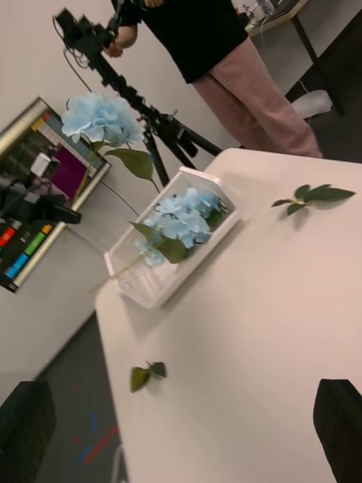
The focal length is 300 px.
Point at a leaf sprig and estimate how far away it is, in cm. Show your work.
Location: (139, 378)
Opposite edges: (130, 381), (164, 365)
Size in pixels = sqrt((164 - 130)^2 + (381 - 365)^2) = 38 px
True size: about 7.7 cm
Distance from the camera = focal length * true size / size in pixels = 300 * 7.7 / 38 = 60.8 cm
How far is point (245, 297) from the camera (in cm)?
58.5
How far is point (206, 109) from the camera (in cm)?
244.5
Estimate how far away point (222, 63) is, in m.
1.226
